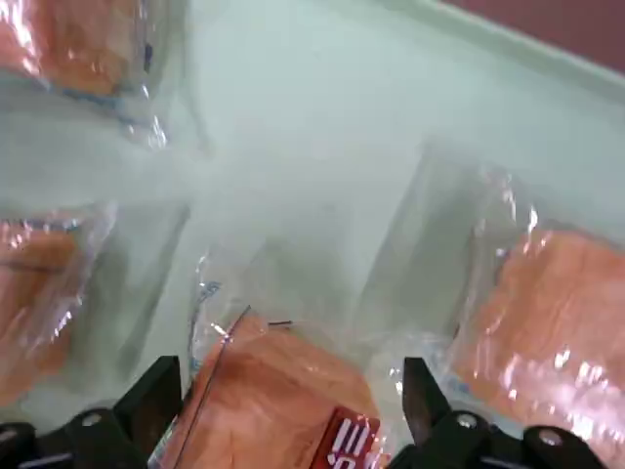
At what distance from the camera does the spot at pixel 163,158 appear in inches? About 7.2 inches
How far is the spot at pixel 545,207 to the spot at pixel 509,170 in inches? About 0.9 inches
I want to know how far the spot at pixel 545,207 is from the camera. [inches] About 6.8 inches
